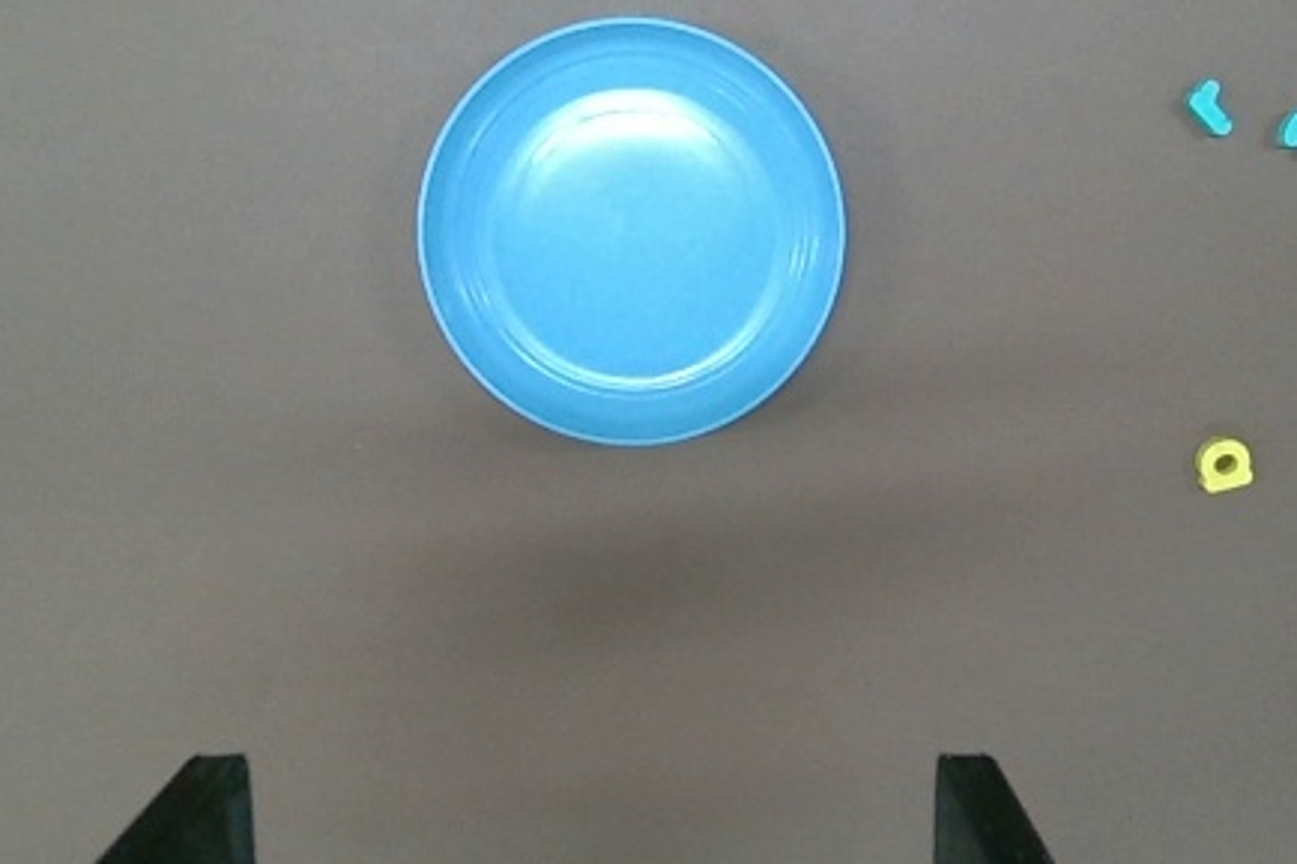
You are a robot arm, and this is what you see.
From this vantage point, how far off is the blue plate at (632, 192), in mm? The camera is 553 mm from the blue plate at (632, 192).
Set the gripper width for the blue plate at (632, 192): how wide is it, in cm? About 20 cm, judging by the image.
